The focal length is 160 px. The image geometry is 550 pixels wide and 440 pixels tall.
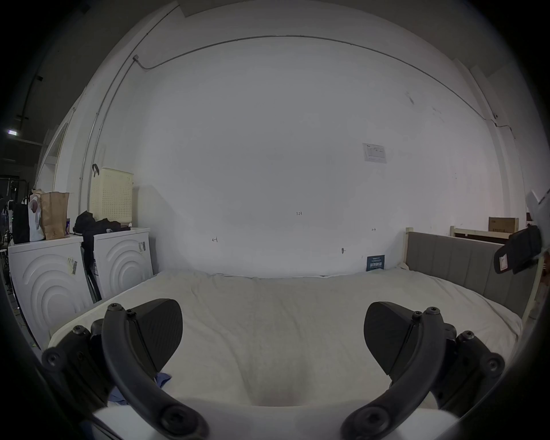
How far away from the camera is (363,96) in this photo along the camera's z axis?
1.098 meters

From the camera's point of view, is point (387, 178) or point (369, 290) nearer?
point (369, 290)

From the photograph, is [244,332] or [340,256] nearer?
[244,332]

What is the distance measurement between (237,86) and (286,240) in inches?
56.73

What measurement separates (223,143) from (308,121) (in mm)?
708

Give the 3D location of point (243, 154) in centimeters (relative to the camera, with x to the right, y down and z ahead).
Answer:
(-24.1, -50.6, 116.5)

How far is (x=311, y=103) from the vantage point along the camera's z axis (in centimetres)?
112.6

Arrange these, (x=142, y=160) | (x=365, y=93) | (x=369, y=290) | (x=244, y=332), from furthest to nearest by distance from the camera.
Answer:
(x=142, y=160) > (x=365, y=93) > (x=369, y=290) > (x=244, y=332)

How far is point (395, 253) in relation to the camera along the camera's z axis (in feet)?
3.715

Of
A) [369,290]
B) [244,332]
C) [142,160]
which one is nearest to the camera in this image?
[244,332]

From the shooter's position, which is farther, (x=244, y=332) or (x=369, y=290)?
(x=369, y=290)

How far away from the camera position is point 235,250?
118.3 cm

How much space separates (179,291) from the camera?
2.514 feet

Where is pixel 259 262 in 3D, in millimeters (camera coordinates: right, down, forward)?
(-114, 310, 1176)

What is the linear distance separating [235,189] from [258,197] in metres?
0.189

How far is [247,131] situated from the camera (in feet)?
3.795

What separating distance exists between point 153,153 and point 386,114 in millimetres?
2268

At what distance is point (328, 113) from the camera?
3.690 ft

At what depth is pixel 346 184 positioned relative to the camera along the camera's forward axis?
114.2 centimetres

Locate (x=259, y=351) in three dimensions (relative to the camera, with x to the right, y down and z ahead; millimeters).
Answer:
(-50, 417, 411)

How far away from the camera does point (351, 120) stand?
1.119 metres

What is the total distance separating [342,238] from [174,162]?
5.015 feet

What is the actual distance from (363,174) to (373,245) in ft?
1.882
